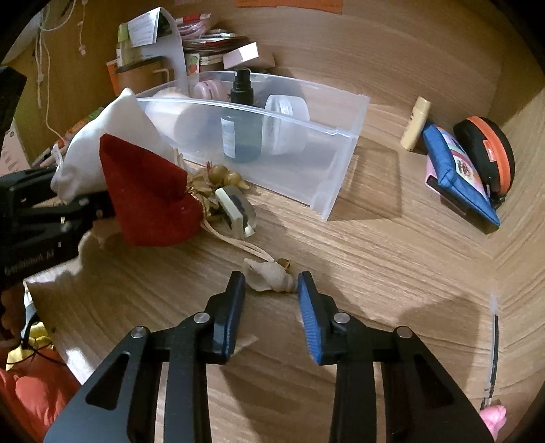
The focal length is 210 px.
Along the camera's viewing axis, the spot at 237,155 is 17.6 cm out.
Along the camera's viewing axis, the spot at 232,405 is 8.1 cm out.
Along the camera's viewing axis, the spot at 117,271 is 12.4 cm out.
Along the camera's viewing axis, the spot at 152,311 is 11.1 cm out.
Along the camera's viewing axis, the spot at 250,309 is 12.0 cm out.
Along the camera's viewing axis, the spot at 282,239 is 15.6 cm out.
